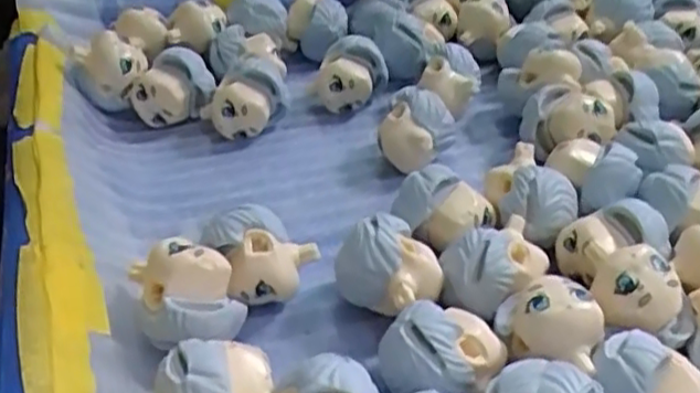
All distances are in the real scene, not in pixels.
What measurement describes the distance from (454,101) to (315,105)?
50 millimetres

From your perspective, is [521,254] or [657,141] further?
[657,141]

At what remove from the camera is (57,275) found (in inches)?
6.50

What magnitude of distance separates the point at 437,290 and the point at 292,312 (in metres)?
0.04

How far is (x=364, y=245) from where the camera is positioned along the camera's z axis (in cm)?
18.0

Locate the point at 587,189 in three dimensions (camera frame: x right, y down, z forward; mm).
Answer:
(67, -2, 206)

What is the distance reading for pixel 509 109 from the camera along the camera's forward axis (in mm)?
260

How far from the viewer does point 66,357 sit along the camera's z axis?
15.4cm

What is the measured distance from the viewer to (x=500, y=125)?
261 millimetres

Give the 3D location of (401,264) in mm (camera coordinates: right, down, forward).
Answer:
(13, 17, 179)

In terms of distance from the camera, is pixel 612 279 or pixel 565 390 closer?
pixel 565 390

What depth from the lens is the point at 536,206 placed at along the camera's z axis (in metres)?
0.20

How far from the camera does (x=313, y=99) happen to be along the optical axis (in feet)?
0.86

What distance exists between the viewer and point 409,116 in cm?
23.1

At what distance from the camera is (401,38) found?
269mm

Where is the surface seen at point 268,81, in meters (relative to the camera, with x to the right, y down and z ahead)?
(-0.027, -0.038, 0.243)

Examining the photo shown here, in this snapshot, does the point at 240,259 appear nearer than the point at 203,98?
Yes

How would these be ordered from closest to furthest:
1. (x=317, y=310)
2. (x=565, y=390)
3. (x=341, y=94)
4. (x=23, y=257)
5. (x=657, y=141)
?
(x=565, y=390) → (x=23, y=257) → (x=317, y=310) → (x=657, y=141) → (x=341, y=94)

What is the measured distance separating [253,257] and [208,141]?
0.09 metres

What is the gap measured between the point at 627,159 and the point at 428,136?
0.06m

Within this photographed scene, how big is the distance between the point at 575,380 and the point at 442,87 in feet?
0.43

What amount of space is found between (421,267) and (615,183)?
65 mm

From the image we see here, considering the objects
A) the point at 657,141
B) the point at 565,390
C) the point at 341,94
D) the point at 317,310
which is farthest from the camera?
the point at 341,94
